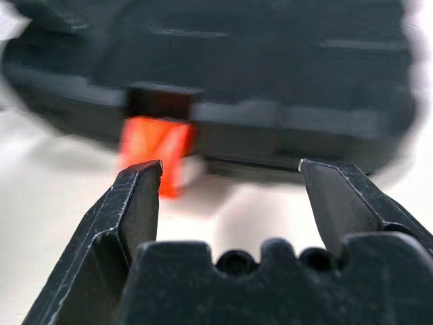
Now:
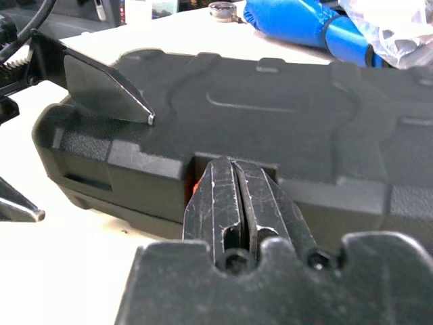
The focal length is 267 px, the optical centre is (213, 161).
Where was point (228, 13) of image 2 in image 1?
out of view
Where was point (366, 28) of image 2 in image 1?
out of view
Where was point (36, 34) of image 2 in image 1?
out of view
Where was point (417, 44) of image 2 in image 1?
out of view
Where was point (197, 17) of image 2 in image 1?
out of view
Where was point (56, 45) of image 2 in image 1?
out of view
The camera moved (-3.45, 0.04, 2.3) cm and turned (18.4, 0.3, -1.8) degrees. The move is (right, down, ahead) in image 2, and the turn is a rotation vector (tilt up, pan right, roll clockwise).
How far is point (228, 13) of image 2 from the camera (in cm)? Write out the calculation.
Same point in image 1: out of view, so can't triangulate
Depth by eye ≈ 55.1 cm
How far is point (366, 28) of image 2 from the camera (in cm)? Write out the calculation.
Same point in image 1: out of view, so can't triangulate
Depth by eye ≈ 27.2 cm
